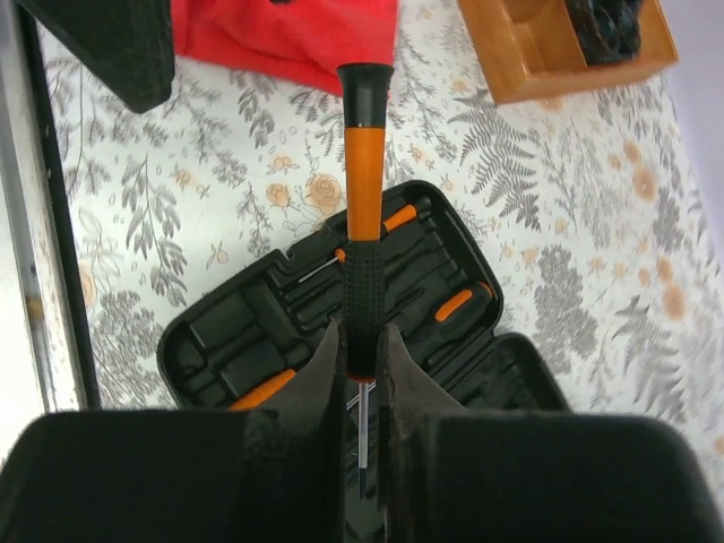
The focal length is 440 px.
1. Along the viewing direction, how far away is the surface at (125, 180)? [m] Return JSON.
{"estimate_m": 0.301}
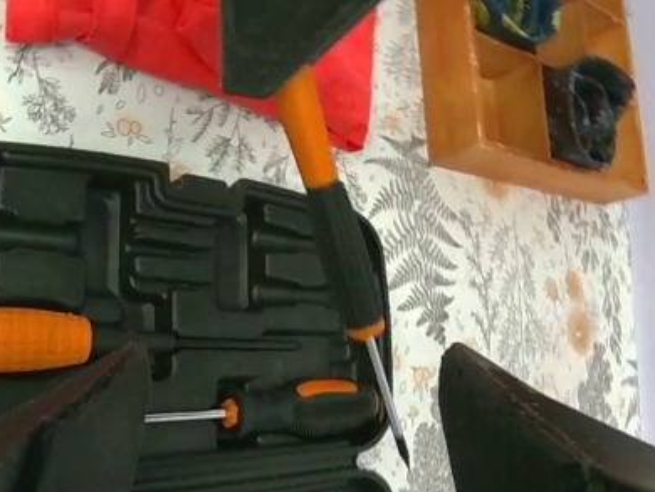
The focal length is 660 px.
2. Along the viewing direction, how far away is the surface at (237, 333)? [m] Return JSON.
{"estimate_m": 0.336}
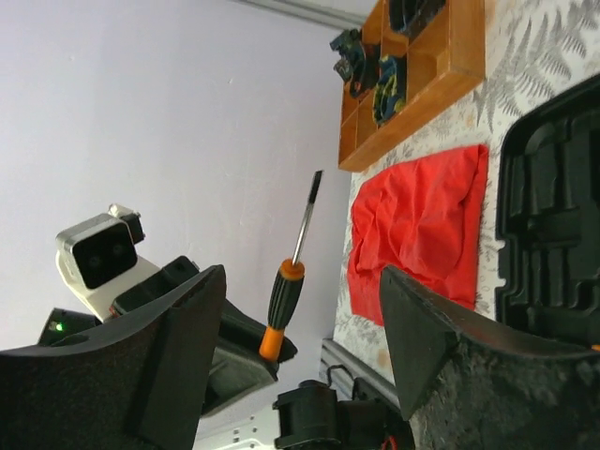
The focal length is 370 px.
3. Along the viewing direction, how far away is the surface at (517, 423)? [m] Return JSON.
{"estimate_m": 0.059}
